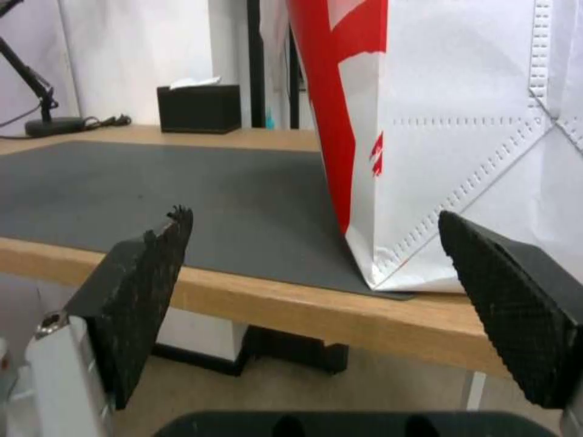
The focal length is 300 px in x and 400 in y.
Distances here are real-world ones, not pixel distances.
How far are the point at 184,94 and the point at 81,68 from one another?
0.505 m

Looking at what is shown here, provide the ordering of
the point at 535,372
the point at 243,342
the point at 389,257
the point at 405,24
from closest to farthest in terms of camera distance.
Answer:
the point at 535,372, the point at 405,24, the point at 389,257, the point at 243,342

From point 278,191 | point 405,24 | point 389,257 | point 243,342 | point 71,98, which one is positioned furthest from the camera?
point 243,342

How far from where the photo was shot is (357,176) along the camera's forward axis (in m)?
0.249

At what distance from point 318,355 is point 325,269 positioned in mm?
1010

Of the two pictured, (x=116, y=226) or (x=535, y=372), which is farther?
(x=116, y=226)

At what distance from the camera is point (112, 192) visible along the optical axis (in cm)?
45.7

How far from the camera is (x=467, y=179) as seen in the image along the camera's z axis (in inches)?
8.66

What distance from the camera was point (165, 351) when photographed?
1.290 m

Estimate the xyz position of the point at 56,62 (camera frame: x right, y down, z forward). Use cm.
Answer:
(-79.6, -39.7, 99.0)

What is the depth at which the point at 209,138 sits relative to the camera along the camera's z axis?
77.0 centimetres

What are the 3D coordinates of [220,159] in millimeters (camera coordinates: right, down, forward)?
(-144, -89, 591)

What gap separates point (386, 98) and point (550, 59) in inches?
4.10

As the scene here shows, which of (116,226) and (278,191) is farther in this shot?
(278,191)

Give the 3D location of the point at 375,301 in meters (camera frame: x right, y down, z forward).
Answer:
(0.071, 0.053, 0.251)

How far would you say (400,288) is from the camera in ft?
0.825

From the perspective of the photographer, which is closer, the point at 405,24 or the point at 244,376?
the point at 405,24

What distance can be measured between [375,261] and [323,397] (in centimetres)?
99.6

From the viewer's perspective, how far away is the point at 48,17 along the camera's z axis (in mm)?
958

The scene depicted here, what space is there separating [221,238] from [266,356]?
3.411 feet

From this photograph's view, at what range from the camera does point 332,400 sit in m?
1.102

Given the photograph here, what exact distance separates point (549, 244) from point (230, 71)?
3.189ft

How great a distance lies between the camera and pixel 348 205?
0.875 feet
